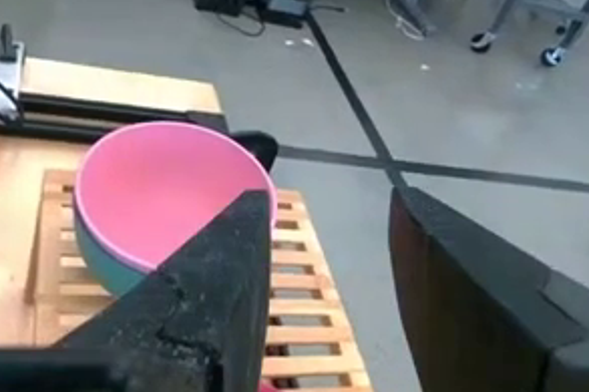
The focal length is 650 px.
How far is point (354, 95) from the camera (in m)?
3.070
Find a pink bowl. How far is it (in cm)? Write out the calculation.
Location: (165, 171)
Opposite edges: (82, 219), (252, 155)
Apparent size = √((252 − 82)² + (219 − 155)²) = 182 px
Real size ≈ 14.2 cm
Distance = focal length × real size / apparent size = 650 × 14.2 / 182 = 50.7 cm
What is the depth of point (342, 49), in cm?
344.0
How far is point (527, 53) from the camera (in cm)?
419.5
